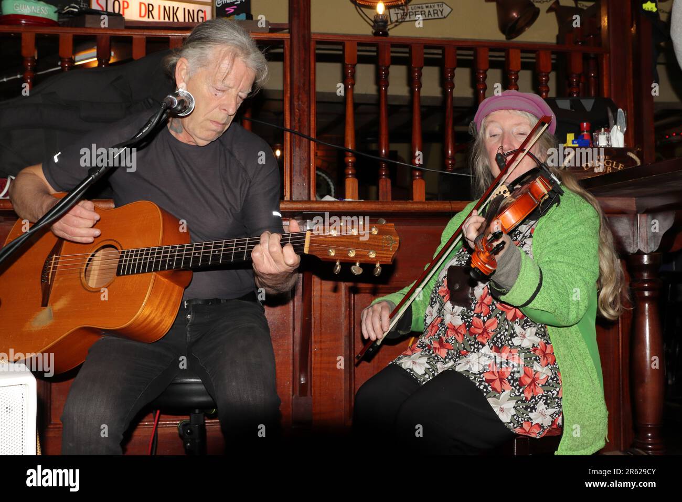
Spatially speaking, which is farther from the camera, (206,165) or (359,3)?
(359,3)

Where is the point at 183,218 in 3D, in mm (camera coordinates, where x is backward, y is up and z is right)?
(-1789, 102, -491)

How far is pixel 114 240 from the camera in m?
1.74

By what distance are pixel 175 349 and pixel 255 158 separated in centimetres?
65

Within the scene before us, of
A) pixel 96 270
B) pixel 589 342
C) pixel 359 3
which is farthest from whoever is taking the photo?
pixel 359 3

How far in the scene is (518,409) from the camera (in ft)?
4.46

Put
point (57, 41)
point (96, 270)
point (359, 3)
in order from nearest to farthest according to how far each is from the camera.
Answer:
1. point (96, 270)
2. point (57, 41)
3. point (359, 3)

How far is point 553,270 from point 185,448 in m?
1.19

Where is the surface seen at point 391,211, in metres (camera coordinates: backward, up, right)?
(-2.18, 0.15, 0.19)

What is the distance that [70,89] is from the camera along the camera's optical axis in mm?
2166

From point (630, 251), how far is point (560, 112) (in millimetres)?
647

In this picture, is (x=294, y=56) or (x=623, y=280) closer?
(x=623, y=280)

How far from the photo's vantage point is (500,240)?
1233 mm

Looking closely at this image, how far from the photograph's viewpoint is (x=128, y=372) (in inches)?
59.4

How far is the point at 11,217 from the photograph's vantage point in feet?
6.88

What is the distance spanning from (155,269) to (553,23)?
4.80 metres

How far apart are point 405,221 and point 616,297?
90 centimetres

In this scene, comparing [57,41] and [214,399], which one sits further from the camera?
[57,41]

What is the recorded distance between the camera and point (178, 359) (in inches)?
64.9

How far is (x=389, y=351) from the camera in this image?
2332mm

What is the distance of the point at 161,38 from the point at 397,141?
474 cm

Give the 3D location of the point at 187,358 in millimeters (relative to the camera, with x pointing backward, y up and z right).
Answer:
(-1666, -312, -446)

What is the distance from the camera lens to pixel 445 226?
2.36m
